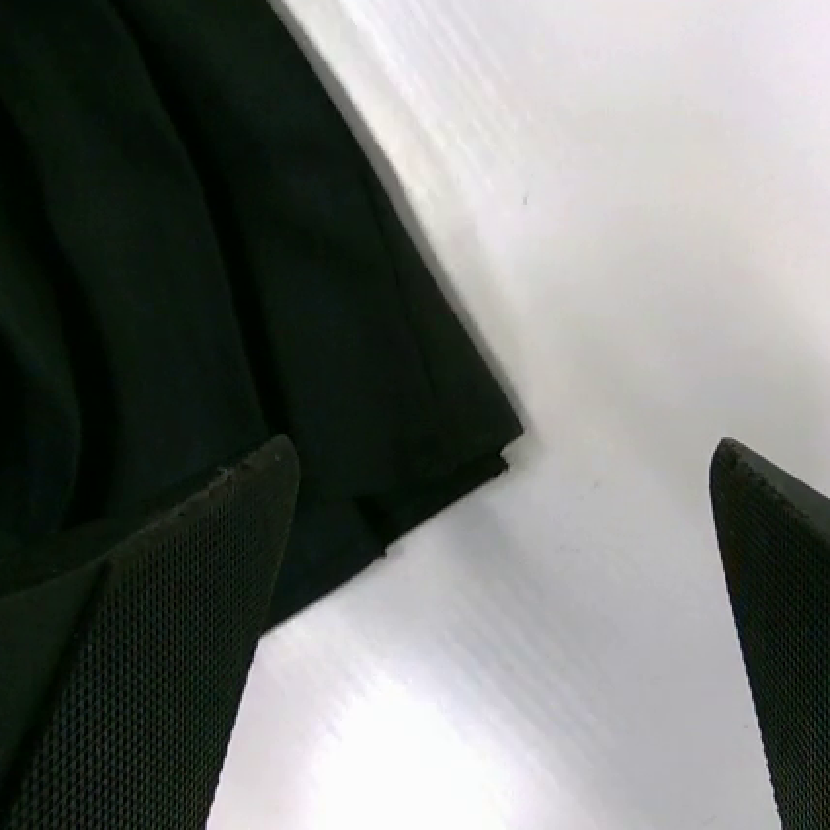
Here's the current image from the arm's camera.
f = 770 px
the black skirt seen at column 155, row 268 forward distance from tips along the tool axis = 7.2 cm
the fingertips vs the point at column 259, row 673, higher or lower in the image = higher
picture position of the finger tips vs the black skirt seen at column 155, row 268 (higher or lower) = lower
